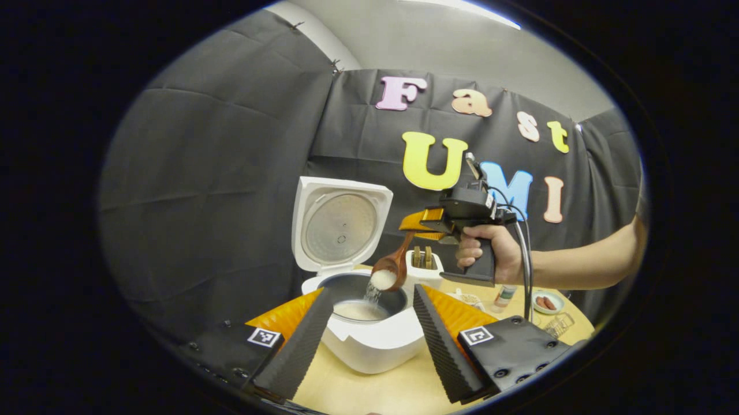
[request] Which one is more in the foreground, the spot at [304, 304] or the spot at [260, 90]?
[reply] spot at [304, 304]
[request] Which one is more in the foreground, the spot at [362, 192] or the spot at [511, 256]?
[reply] spot at [511, 256]
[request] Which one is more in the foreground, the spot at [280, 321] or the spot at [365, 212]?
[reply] spot at [280, 321]
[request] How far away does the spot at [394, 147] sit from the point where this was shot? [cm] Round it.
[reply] 91
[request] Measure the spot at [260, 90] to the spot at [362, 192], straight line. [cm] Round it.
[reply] 72
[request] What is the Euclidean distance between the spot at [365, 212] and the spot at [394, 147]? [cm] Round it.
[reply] 60
